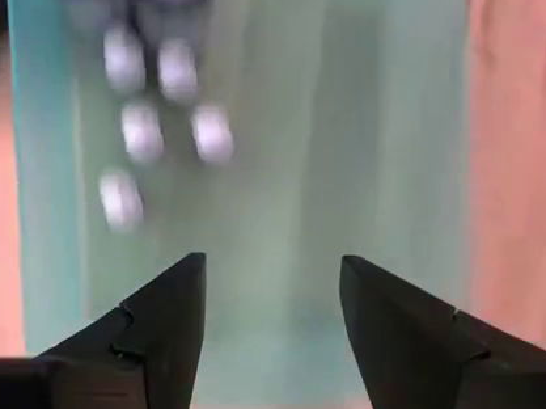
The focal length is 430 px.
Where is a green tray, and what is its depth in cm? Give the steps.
Location: (334, 74)
Endpoints: (20, 186), (466, 186)
Size in the image = 466 - 20 = 446 px
Physical size ≈ 25.0 cm
Depth = focal length · physical size / size in the image = 430 · 25.0 / 446 = 24.1 cm
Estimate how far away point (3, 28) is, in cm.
20.6
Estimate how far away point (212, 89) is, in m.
0.230
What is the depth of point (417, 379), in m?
0.071
